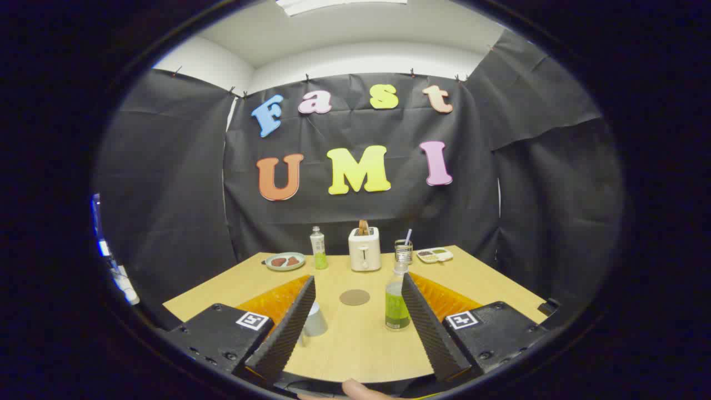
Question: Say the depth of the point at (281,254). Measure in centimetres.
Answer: Estimated at 82.1 centimetres.

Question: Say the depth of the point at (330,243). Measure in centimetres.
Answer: Estimated at 95.8 centimetres.

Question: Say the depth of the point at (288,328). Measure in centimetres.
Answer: Estimated at 6.8 centimetres.

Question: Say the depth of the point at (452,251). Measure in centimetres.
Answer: Estimated at 73.4 centimetres.

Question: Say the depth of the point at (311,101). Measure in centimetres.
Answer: Estimated at 101.3 centimetres.

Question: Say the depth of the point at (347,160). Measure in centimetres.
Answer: Estimated at 97.8 centimetres.

